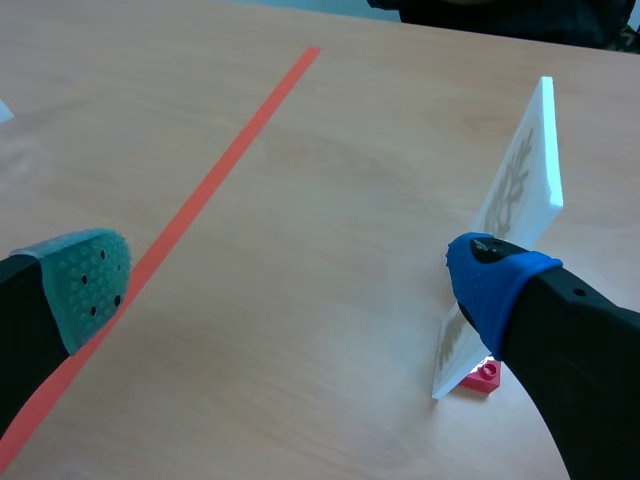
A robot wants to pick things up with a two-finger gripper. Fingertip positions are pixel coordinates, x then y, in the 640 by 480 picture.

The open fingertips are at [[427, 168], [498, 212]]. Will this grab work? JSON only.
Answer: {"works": false, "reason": "finger_hits_object"}

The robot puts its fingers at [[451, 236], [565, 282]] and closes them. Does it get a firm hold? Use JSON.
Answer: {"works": false, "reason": "slips"}

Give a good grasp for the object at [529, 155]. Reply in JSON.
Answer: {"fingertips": [[483, 161], [573, 181]]}

